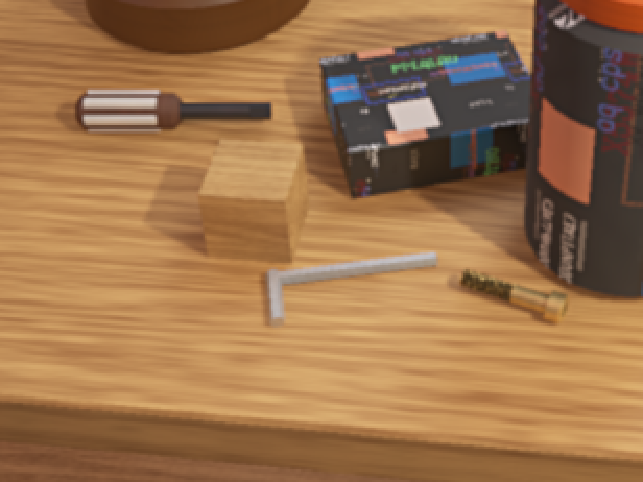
Input: closer to camera: the cube near (255, 201) or the screwdriver near (155, 111)?
Output: cube
Input: What's the distance from my viewpoint to the hex key near (335, 272)? Give it in cm. Just the number.
Output: 53.3
Input: what's the real distance the screwdriver near (155, 111) to the cube near (255, 201)
Give it in cm. Just the number.
Output: 10.7
Input: Who is nearer to the camera, the surface at (270, 11) or the surface at (447, 339)?
Output: surface at (447, 339)
Input: Tell me how far into the scene the surface at (401, 182) sits, measured from the camera. Give it in cm. Just the number.
Output: 56.9
Input: Compute the norm of the vector from the hex key near (335, 272) to the surface at (447, 339). Give it in cm. Just the number.
Output: 5.8
Input: i need the depth for the surface at (535, 220)
Give it in cm. Just the number.
Output: 51.8
